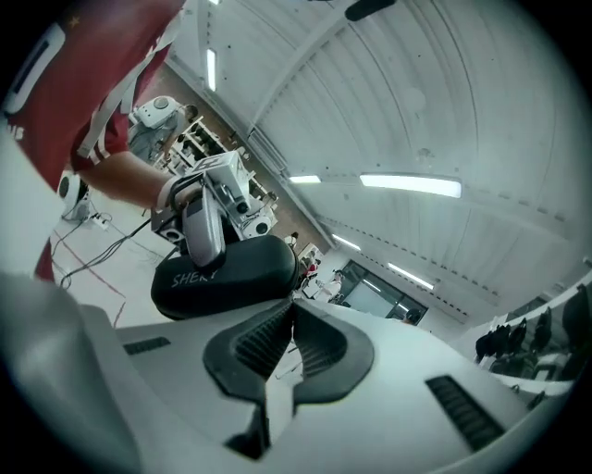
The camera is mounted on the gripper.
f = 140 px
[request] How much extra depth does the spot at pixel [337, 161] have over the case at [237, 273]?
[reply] Looks like 7.4 feet.
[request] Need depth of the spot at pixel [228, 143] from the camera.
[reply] Its depth is about 10.4 feet.
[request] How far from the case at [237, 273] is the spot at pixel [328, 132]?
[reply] My estimate is 8.2 feet.
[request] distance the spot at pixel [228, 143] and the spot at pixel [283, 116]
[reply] Close to 6.0 feet.
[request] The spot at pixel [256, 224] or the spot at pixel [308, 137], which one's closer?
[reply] I'd say the spot at pixel [256, 224].
